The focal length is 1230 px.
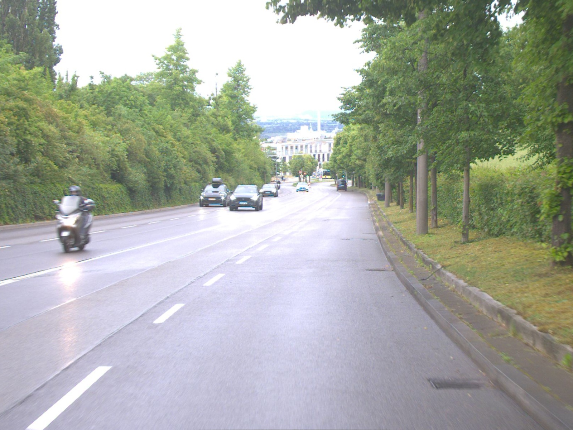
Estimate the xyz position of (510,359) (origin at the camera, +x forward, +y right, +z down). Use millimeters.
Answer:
(10294, 1879, 1199)

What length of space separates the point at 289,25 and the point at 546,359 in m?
7.55

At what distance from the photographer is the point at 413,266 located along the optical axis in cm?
2282

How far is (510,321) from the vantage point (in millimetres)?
12614

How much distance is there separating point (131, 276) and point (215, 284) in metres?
2.21

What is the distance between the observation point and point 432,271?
69.7 feet

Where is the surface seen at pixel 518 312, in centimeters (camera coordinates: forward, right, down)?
(1254, 237, 99)

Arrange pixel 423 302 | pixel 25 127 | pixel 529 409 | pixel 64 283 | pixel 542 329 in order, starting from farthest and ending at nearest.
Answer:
pixel 25 127 > pixel 64 283 > pixel 423 302 > pixel 542 329 > pixel 529 409

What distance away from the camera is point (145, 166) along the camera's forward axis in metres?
69.1

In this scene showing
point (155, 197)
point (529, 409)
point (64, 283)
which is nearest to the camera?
point (529, 409)

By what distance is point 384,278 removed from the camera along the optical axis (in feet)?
71.1

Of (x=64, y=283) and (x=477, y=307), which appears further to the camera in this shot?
(x=64, y=283)

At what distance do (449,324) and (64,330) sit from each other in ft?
14.0

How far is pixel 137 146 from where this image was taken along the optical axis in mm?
69666

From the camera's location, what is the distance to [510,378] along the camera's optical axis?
31.3 feet

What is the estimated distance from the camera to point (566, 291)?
45.2 feet

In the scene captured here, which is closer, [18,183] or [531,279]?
[531,279]

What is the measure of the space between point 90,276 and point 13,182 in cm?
2481

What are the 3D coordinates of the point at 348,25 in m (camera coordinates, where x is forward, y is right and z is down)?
(17.21, 0.88, -2.64)

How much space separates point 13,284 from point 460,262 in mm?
7216

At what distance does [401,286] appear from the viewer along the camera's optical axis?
1987 centimetres

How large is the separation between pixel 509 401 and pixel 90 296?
31.2 feet

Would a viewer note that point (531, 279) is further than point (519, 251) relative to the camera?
No
